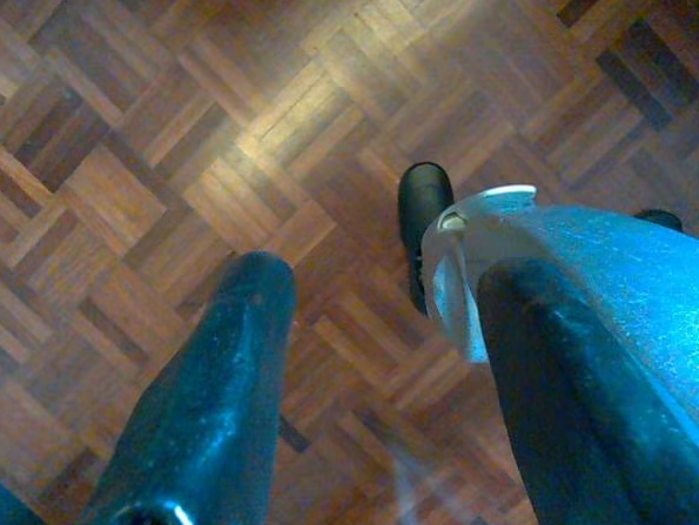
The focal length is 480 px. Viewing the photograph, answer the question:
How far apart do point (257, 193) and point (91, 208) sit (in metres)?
0.230

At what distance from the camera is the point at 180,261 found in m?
0.648

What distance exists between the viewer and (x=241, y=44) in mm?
596

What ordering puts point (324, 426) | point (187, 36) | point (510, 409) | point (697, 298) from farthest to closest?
point (324, 426), point (187, 36), point (697, 298), point (510, 409)

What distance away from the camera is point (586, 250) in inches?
5.57

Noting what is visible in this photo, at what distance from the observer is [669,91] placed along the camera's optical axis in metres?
0.593

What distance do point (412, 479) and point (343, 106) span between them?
53.6 centimetres

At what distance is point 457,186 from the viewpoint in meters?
0.618

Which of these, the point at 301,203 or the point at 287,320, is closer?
the point at 287,320

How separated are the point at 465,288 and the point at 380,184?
38.0 cm

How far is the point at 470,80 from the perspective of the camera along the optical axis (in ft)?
1.956

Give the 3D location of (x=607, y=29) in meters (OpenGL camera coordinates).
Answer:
(0.323, 0.291, -0.583)

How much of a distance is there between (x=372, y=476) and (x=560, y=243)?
63.2cm

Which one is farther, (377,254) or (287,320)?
(377,254)

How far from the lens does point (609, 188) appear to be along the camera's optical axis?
2.016ft

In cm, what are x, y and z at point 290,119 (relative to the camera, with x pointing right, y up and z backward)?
(-7.6, 18.5, -61.0)

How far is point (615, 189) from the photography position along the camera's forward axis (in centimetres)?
61.5

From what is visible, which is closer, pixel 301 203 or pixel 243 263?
pixel 243 263

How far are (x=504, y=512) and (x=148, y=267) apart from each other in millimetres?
627

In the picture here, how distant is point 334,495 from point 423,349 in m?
0.258

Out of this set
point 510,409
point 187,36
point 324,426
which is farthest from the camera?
point 324,426

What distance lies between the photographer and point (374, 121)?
60.7 cm

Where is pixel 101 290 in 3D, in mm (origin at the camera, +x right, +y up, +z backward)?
(-346, -39, -661)
